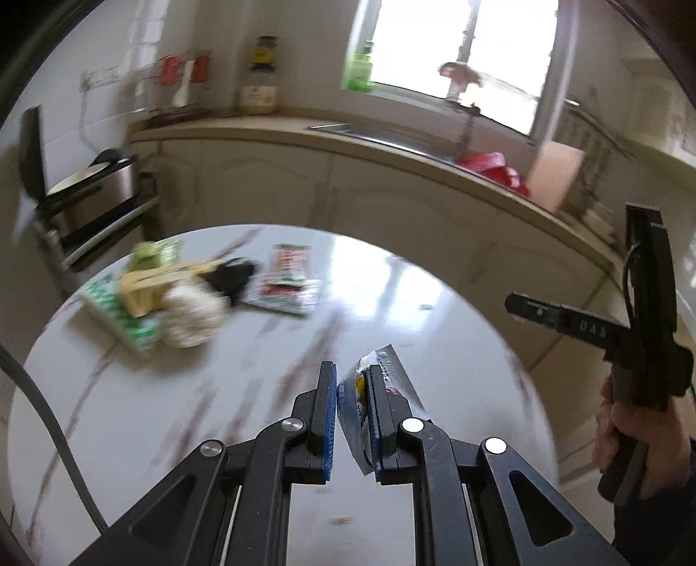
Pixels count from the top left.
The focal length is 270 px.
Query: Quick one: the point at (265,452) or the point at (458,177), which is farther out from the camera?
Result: the point at (458,177)
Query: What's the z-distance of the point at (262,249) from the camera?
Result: around 0.362 m
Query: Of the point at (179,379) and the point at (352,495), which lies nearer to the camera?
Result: the point at (352,495)
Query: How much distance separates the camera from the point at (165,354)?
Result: around 0.218 m
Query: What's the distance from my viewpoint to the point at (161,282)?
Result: around 0.225 m
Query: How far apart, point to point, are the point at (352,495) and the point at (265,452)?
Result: around 0.147 m
